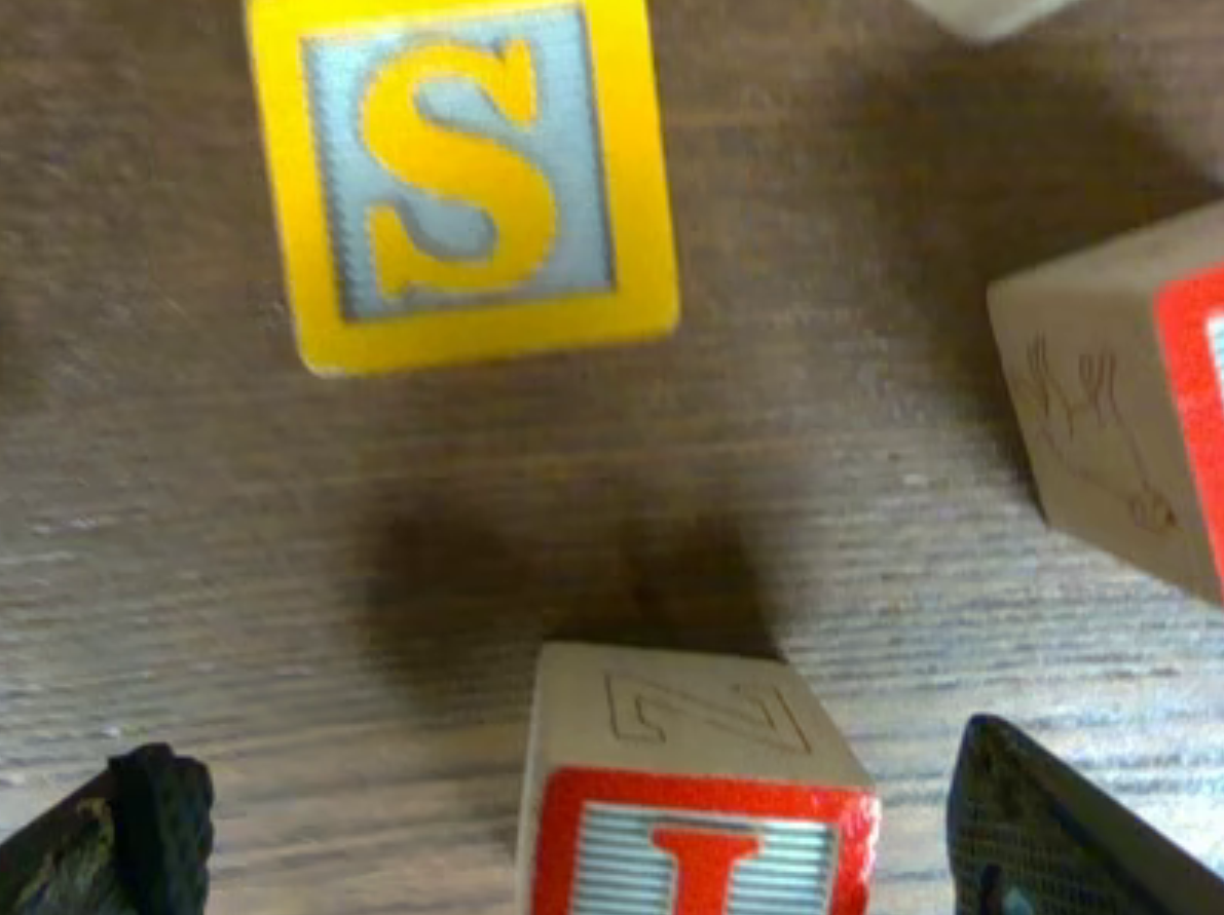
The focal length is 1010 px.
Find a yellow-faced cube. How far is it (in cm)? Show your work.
Pixel: (457, 90)
Edge pixels: (271, 181), (657, 132)
Apparent span = sqrt((657 - 271)**2 + (181 - 132)**2) = 389 px
Real span ~ 3.1 cm
Depth = focal length * real span / apparent span = 1010 * 3.1 / 389 = 8.0 cm
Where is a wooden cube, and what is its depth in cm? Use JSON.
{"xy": [698, 799], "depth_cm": 8.7}
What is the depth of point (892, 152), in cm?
10.9
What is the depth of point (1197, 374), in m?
0.082
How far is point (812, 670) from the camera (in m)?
0.118
